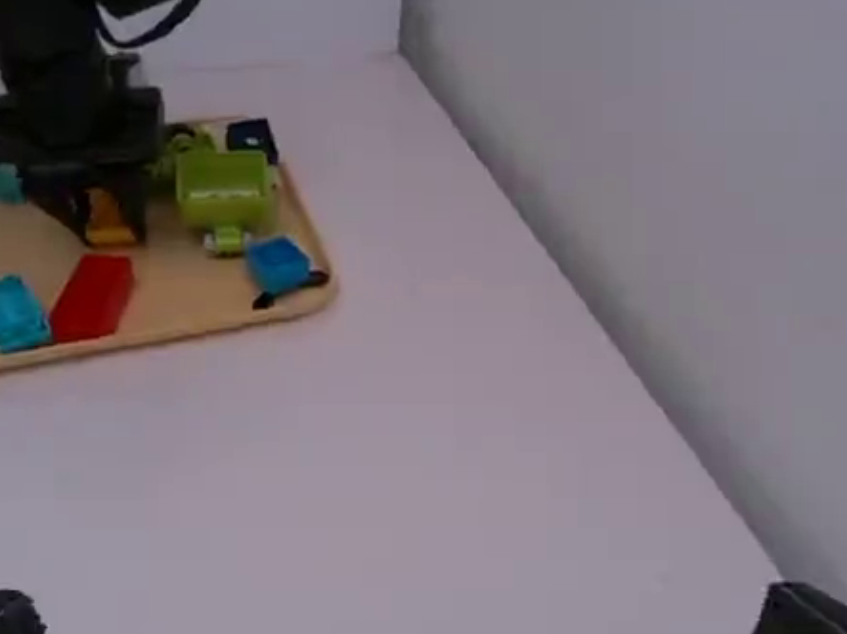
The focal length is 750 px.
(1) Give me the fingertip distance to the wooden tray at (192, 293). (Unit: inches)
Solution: The wooden tray at (192, 293) lies roughly 17.4 in from the fingertips.
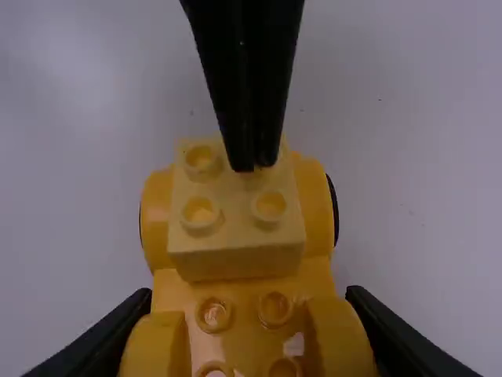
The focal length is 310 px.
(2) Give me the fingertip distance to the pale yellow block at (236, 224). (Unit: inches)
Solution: The pale yellow block at (236, 224) lies roughly 1.4 in from the fingertips.
